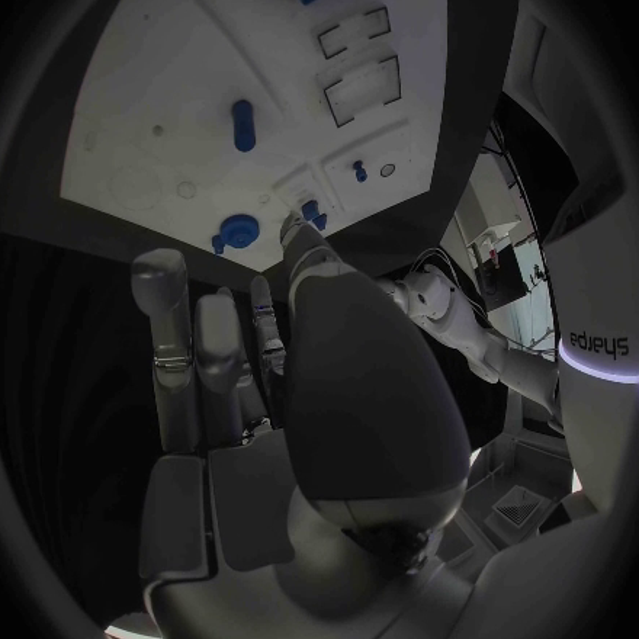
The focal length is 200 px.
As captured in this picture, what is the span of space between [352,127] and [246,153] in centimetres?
11.3

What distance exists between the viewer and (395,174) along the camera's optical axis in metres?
0.24

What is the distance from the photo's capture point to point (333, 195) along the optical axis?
256 mm

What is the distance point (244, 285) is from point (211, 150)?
347 mm

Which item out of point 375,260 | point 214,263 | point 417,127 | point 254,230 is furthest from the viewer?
point 375,260

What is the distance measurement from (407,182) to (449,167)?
0.08 meters

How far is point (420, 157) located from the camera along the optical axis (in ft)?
0.72

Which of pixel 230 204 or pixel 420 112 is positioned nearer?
pixel 420 112

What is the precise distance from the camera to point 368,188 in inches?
10.14

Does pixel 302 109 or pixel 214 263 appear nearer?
pixel 302 109

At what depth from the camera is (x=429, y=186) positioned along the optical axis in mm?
287

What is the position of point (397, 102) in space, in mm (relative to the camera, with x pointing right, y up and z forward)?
(83, 175, 143)

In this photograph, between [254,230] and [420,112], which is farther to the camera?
[254,230]

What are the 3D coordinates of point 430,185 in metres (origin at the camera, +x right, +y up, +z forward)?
(0.200, 0.187, 0.284)

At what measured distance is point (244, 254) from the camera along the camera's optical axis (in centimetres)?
34.1

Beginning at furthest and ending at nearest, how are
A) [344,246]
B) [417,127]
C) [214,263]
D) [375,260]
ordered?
[375,260], [344,246], [214,263], [417,127]

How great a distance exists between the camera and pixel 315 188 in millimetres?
235

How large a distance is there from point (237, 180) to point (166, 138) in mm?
91

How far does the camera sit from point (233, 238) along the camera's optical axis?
25.5 centimetres

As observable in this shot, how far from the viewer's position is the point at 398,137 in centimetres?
17.9

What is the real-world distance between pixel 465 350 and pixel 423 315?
16.9 cm

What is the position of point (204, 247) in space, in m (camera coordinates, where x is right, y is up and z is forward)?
(-0.189, 0.094, 0.277)

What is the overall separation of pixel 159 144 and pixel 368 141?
215 mm
